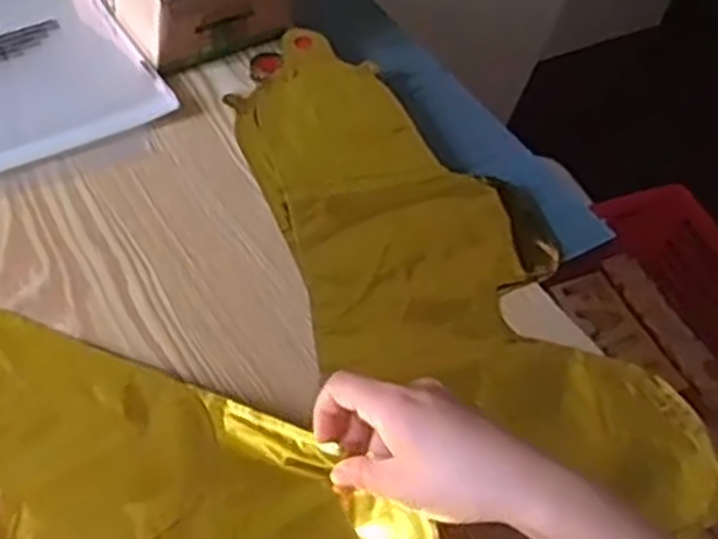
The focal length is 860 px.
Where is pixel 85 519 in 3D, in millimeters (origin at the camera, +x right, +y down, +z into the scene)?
(-149, 137, 443)

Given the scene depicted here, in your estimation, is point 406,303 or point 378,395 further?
point 406,303

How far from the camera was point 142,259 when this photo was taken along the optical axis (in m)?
0.563

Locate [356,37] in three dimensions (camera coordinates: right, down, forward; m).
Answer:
(-0.007, -0.203, 0.775)

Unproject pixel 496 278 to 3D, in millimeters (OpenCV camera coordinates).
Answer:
(89, 7, 619)

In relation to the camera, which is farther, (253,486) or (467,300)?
(467,300)

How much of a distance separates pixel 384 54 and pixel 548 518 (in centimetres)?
47.1

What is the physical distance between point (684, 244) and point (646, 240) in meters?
0.048

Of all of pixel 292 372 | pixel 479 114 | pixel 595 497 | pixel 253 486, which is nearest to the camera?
pixel 595 497

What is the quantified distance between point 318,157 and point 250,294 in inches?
5.59

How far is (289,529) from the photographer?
460 millimetres

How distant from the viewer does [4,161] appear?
0.586 metres

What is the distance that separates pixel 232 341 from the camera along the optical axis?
539 millimetres

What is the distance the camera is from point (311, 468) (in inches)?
18.77

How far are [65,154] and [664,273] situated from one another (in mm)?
822

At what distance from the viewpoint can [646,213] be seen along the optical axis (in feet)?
3.805

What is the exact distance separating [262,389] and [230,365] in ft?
0.084

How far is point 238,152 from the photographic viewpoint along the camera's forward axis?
64.3 centimetres

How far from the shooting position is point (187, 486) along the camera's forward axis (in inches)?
18.24

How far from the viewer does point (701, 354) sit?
1150 mm

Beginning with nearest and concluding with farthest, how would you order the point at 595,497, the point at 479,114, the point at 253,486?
the point at 595,497 < the point at 253,486 < the point at 479,114

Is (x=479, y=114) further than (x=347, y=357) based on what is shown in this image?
Yes

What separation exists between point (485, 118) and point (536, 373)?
26.4 cm
